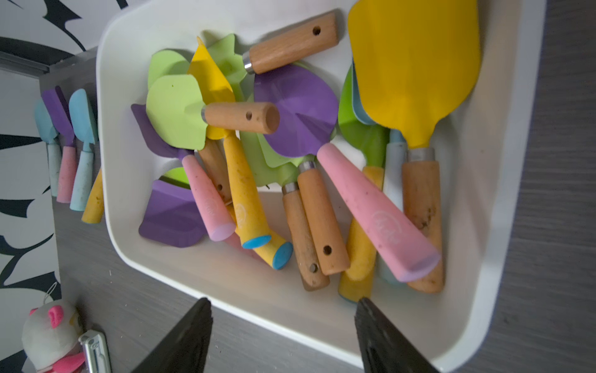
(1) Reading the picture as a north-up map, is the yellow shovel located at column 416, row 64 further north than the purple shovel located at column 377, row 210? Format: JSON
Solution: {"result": "yes"}
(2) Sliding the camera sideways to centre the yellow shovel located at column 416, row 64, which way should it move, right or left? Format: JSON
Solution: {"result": "right"}
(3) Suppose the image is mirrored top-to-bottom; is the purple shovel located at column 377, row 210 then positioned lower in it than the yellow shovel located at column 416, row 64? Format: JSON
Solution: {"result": "no"}
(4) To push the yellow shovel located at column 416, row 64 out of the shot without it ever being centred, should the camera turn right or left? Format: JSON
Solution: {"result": "left"}
